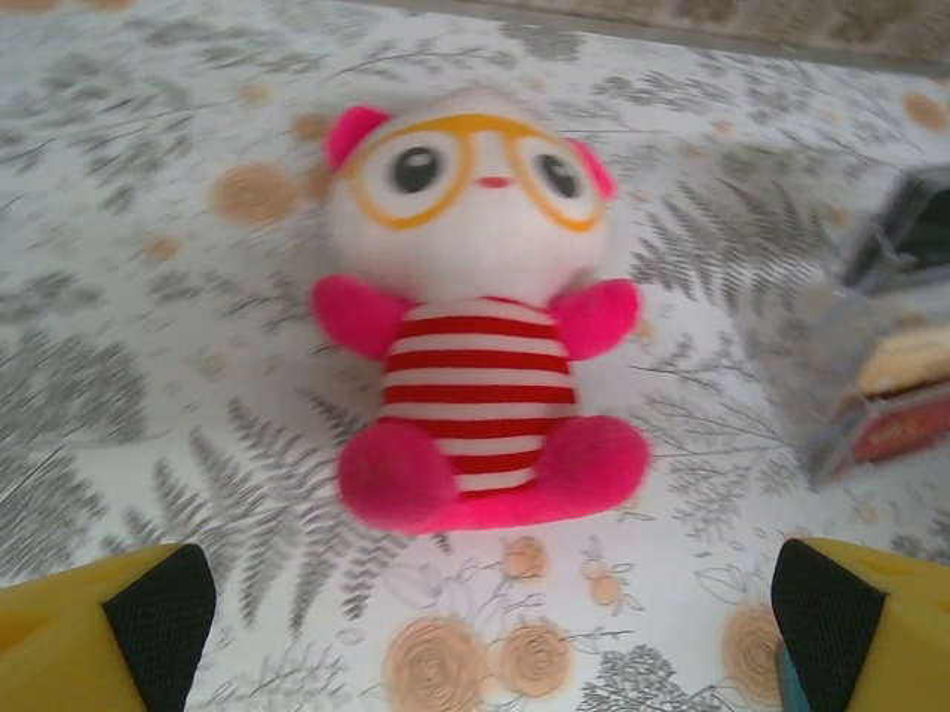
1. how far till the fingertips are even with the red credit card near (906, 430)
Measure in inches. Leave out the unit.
6.5
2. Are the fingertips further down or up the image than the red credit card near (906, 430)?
down
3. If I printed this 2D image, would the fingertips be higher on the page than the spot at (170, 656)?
yes
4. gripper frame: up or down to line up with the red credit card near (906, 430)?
down
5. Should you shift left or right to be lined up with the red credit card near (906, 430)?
right
